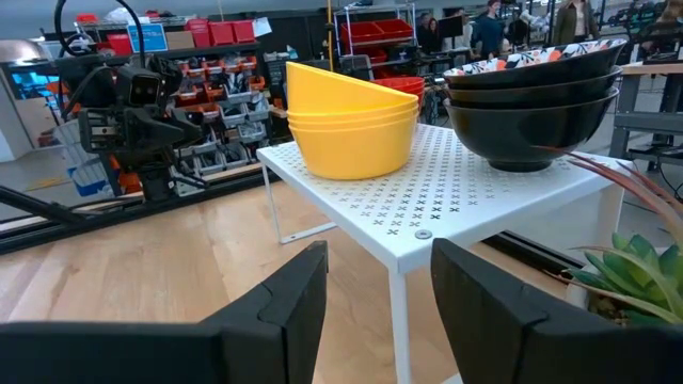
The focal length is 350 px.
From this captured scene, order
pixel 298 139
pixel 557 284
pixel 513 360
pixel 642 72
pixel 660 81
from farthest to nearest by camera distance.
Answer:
pixel 660 81 → pixel 642 72 → pixel 557 284 → pixel 298 139 → pixel 513 360

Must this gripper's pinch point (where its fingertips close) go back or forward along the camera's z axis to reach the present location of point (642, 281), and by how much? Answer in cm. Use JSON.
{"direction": "forward", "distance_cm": 3.9}

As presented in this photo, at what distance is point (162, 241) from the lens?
1.785ft

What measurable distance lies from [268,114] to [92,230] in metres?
1.721

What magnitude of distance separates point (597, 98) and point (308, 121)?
199mm

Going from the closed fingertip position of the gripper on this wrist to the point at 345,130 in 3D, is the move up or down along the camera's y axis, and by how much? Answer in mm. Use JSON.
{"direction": "up", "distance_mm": 67}

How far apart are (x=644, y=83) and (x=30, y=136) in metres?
6.559

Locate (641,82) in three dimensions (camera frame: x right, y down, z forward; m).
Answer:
(1.869, -0.697, 2.141)

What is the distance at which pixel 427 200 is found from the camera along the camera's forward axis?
0.801 ft

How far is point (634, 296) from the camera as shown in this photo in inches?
5.81

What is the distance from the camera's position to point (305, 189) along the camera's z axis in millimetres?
298

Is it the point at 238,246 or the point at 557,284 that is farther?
the point at 238,246

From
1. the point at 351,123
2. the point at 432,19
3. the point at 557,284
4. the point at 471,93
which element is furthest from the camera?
the point at 432,19

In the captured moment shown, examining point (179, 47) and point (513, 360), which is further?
point (179, 47)

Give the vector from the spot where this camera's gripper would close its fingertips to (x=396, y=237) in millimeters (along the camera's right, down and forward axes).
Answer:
(20, 6, 90)

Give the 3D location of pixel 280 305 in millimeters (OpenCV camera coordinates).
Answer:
(-12, 21, 65)

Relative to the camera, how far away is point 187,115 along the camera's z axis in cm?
55.3

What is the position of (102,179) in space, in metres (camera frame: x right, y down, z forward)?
(-1.734, -0.104, 2.476)

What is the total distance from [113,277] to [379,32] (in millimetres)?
5019

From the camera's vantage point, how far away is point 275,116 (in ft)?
7.912

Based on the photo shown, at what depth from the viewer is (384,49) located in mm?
4868

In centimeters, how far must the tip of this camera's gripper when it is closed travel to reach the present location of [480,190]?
16.7

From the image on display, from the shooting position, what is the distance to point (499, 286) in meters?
0.073

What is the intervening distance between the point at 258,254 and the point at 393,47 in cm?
501.5

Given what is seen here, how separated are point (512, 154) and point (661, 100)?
9.331ft

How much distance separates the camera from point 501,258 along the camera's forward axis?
1.420ft

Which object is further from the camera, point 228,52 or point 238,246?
point 228,52
